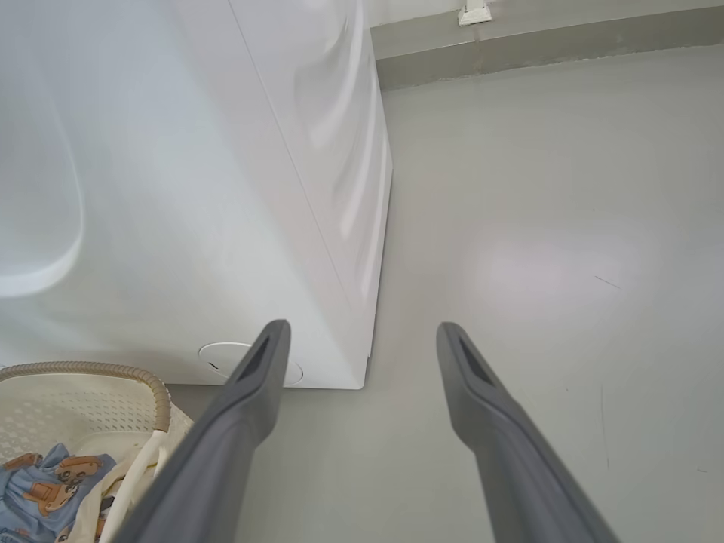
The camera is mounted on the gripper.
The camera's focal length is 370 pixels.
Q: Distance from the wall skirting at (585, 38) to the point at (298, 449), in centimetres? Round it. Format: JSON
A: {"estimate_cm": 91}
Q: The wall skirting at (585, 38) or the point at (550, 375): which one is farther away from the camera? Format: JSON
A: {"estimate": "wall skirting at (585, 38)"}
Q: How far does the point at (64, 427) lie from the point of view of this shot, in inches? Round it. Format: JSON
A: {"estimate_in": 17}
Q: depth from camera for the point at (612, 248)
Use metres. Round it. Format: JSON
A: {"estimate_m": 0.47}
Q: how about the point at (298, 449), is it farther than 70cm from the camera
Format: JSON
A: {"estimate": false}
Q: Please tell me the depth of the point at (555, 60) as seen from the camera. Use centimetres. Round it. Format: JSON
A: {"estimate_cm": 79}
